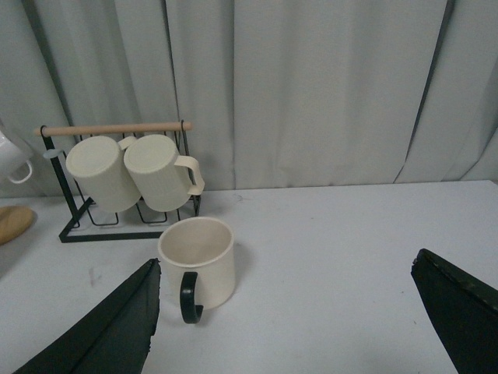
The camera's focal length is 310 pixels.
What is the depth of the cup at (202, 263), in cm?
40.8
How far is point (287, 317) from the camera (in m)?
0.387
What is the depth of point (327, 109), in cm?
54.7
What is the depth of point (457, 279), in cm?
8.0
